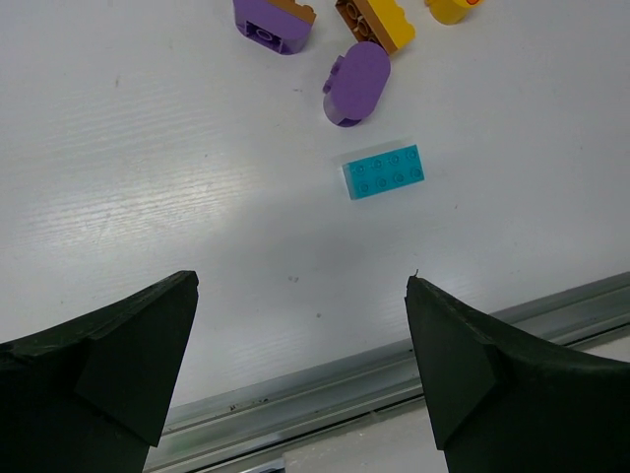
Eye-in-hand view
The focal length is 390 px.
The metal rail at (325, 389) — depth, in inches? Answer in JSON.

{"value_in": 14.1}

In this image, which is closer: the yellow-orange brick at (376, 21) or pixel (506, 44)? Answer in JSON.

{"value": "yellow-orange brick at (376, 21)"}

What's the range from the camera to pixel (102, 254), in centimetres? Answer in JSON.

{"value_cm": 30.8}

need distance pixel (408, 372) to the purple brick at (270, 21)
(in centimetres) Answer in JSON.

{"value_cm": 32.9}

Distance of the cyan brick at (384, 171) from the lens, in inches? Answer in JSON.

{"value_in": 12.8}

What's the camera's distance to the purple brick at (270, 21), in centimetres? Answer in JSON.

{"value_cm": 28.8}

